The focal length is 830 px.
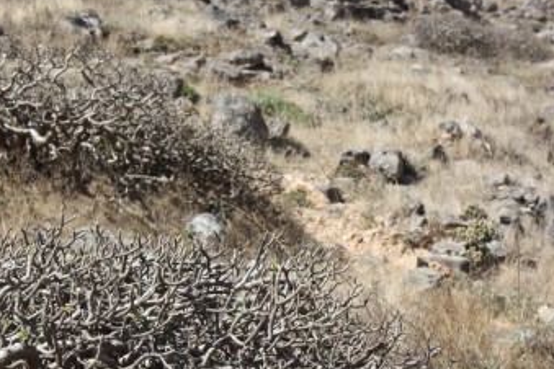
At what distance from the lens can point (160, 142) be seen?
7.54 metres

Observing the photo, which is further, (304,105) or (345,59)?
(345,59)

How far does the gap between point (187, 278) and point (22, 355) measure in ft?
2.74

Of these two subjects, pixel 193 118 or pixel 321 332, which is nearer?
pixel 321 332

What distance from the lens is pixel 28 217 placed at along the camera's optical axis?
6.30m

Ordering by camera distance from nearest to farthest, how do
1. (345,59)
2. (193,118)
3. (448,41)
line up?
1. (193,118)
2. (345,59)
3. (448,41)

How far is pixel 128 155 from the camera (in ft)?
24.4

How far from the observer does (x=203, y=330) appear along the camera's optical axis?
3241mm

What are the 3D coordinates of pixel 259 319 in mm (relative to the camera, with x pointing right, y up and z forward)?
(-74, -539, 3323)

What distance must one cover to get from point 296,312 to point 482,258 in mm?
5069

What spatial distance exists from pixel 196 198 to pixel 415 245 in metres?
2.27

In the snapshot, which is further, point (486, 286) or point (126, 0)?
point (126, 0)

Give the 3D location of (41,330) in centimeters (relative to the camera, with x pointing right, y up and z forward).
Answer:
(-80, -50, 274)

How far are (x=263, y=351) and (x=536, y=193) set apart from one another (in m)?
7.77

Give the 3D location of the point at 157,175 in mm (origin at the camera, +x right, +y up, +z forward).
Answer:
(-1098, 83, 7600)

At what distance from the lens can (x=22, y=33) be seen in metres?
11.6

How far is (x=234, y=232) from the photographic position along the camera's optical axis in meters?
7.29

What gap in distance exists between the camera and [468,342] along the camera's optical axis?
6.02m

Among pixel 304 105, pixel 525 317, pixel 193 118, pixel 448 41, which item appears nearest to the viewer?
pixel 525 317

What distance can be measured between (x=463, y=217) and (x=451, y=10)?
17207 millimetres

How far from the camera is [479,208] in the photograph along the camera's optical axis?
951 centimetres

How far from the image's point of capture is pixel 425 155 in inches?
450

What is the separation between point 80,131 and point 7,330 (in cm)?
439
